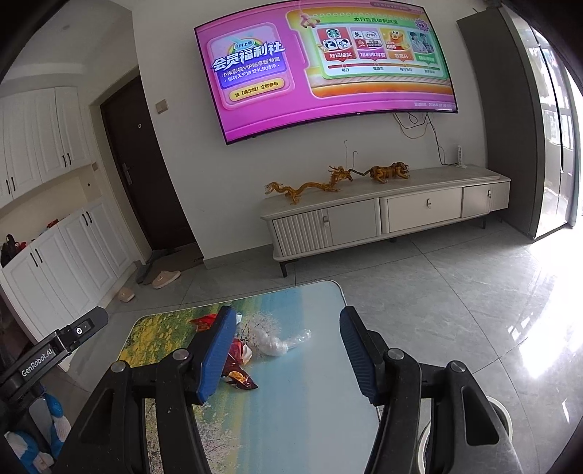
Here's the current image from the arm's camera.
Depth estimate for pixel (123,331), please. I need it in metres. around 1.23 m
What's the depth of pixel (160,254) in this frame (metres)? around 2.19 m
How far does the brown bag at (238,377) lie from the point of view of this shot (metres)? around 0.31 m
